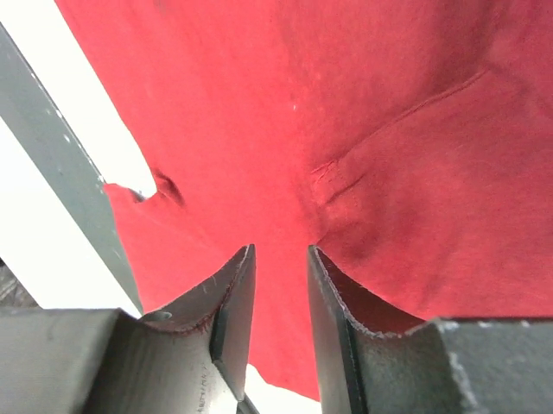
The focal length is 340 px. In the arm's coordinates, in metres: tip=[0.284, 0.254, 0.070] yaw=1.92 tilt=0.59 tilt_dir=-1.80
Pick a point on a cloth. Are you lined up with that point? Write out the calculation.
Cloth: at (375, 131)
Going straight down, the gripper lands at: (332, 195)
Error right in the picture ≈ 0.019 m
Error up in the picture ≈ 0.041 m
Picture right, in the arm's axes = (cos(yaw), sin(yaw)) = (cos(1.92), sin(1.92)) = (-0.342, 0.940)
Picture up, in the arm's axes = (-sin(yaw), cos(yaw)) = (-0.940, -0.342)
Move = error right · picture right + error up · picture up = 0.019 · (-0.342, 0.940) + 0.041 · (-0.940, -0.342) = (-0.045, 0.004) m
Target = tip + move = (0.284, 0.254) + (-0.045, 0.004) = (0.239, 0.258) m
Distance to move = √((-0.045)² + 0.004²) = 0.045 m
Lined up (within 0.02 m)? 0.045 ≥ 0.02, so no
